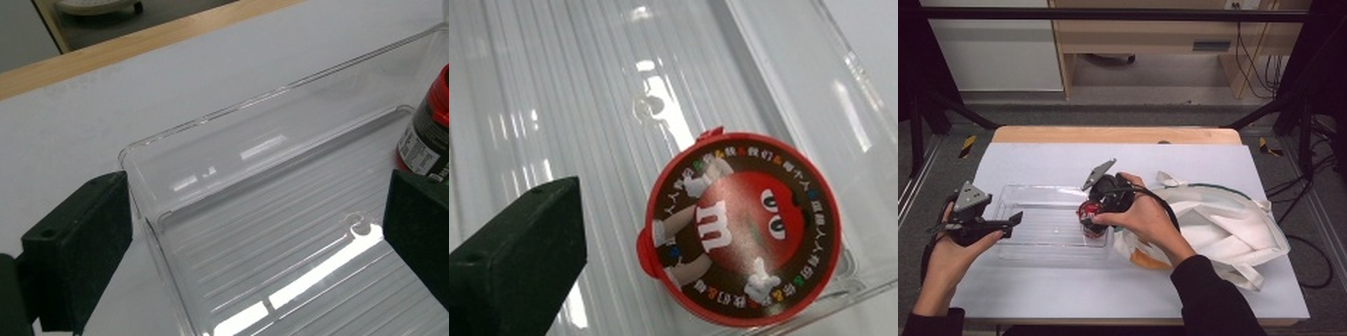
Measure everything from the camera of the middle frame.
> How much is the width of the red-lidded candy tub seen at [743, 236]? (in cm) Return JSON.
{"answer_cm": 6.3}
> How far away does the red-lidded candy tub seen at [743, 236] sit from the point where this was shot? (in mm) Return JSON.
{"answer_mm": 120}
